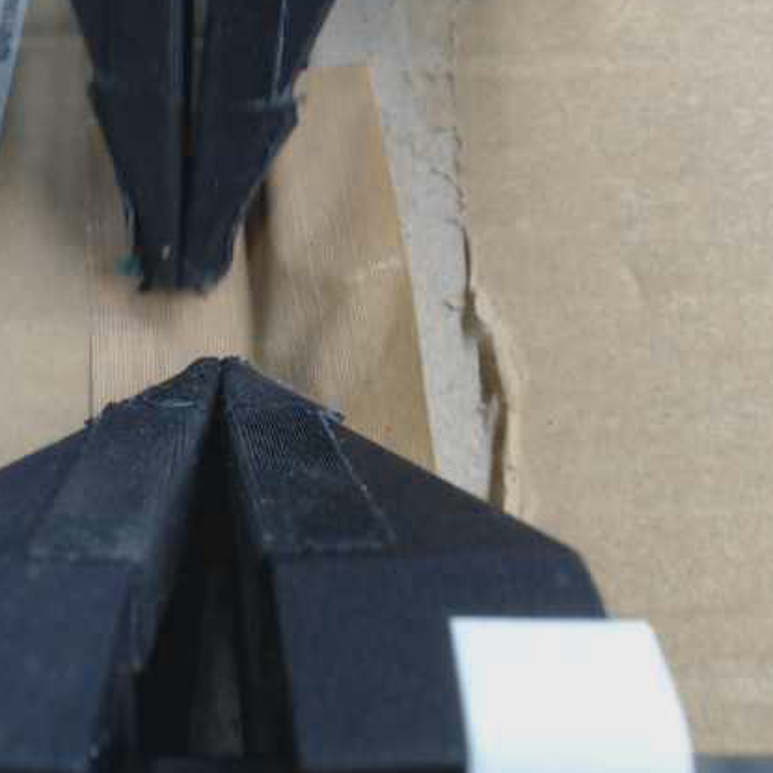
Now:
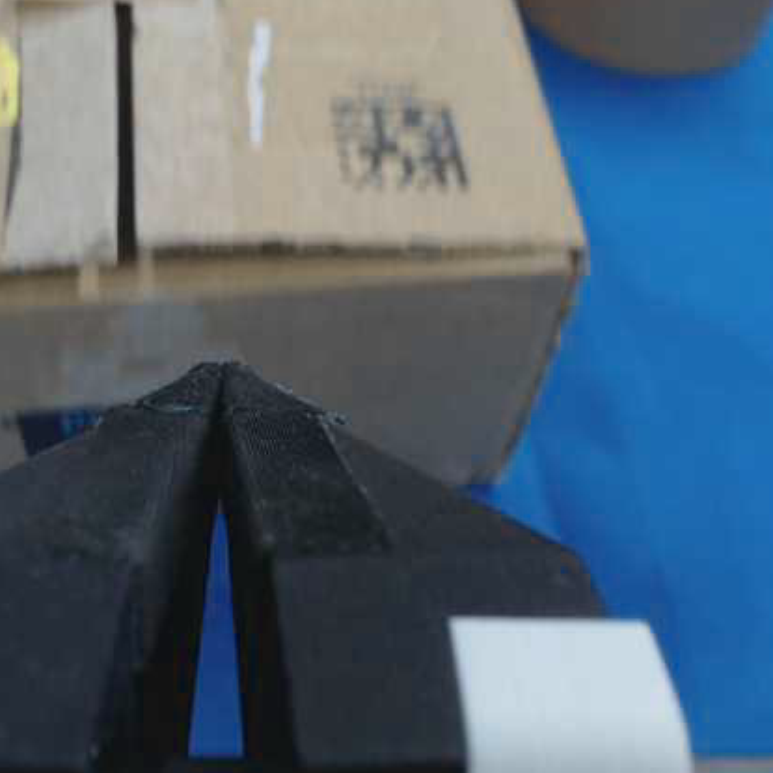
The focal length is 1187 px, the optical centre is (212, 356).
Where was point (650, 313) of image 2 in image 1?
out of view
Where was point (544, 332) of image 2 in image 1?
out of view
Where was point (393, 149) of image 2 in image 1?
out of view
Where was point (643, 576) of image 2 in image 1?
out of view
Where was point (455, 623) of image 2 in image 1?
on the gripper
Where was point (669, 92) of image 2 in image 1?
out of view
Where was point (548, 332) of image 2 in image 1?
out of view
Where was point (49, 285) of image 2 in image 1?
out of view
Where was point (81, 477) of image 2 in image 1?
on the gripper
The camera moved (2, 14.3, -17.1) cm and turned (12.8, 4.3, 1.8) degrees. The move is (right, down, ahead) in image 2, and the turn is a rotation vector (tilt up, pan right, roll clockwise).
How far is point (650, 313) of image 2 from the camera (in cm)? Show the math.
Same point in image 1: out of view, so can't triangulate
Depth ≈ 37.1 cm
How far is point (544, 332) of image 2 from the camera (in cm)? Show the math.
Same point in image 1: out of view, so can't triangulate
Depth ≈ 27.8 cm
